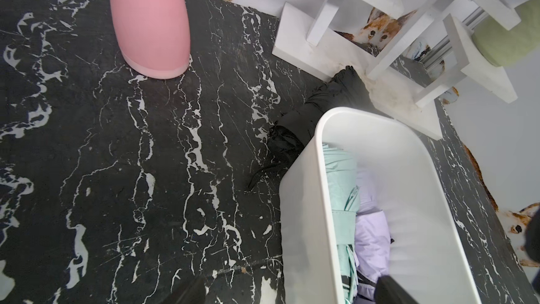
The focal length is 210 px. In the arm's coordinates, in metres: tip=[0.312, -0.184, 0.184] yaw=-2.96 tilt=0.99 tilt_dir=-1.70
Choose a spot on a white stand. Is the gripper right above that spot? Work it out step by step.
White stand: at (322, 54)
Spot straight below the gripper: (228, 281)
Error right in the image ~ 0.138 m
Error up in the image ~ 0.393 m
Image right, in the arm's axes = (cos(yaw), sin(yaw)) = (cos(-2.96), sin(-2.96)) = (-0.984, -0.181)
Image up, in the arm's axes = (-sin(yaw), cos(yaw)) = (0.181, -0.984)
Move = error right * image right + error up * image up = 0.138 * (-0.984, -0.181) + 0.393 * (0.181, -0.984) = (-0.065, -0.412) m
Goal = tip + move = (0.312, -0.184) + (-0.065, -0.412) = (0.247, -0.596) m
Length of the move = sqrt((-0.065)**2 + (-0.412)**2) = 0.417 m
Lined up (within 0.02 m)? 0.417 >= 0.02, so no
